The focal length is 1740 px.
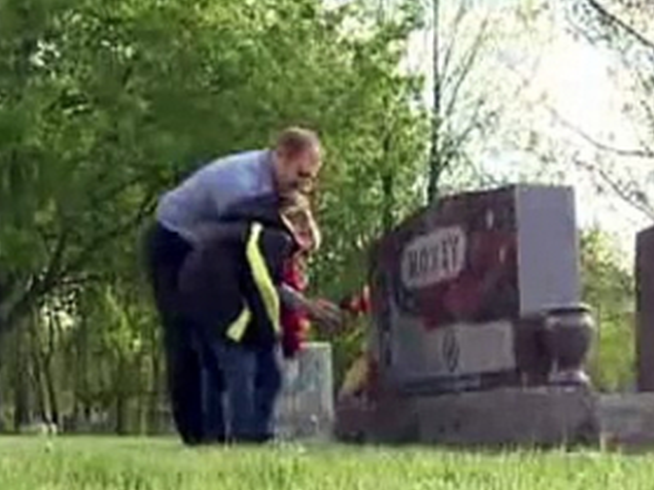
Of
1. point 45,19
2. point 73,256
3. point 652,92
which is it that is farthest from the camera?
point 652,92

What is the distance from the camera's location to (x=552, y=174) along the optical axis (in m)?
32.3

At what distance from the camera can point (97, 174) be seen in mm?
20819

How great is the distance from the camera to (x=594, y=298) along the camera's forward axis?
109 ft

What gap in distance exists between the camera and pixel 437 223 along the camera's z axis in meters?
12.0

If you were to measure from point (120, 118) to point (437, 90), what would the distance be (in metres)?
11.7

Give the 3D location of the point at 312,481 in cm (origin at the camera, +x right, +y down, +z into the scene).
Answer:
(-3, 55, 401)

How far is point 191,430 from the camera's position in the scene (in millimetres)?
8662

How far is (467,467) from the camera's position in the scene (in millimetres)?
4822

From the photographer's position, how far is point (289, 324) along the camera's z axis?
27.8ft

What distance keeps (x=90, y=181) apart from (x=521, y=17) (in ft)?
40.4

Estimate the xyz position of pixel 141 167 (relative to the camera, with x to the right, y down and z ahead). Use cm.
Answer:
(-220, -92, 2098)

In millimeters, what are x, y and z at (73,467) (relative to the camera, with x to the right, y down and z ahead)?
(-726, 641, 5026)

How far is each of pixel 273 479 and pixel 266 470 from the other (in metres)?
0.33

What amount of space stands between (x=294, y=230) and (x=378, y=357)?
504 centimetres

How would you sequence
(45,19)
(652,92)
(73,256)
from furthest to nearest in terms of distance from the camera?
(652,92) → (73,256) → (45,19)

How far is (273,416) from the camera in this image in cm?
835

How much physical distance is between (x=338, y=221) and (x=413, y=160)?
152cm

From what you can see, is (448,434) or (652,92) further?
(652,92)

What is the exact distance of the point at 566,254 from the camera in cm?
1092

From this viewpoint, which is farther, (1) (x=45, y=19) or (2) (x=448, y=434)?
(1) (x=45, y=19)

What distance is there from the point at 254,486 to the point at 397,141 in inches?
827
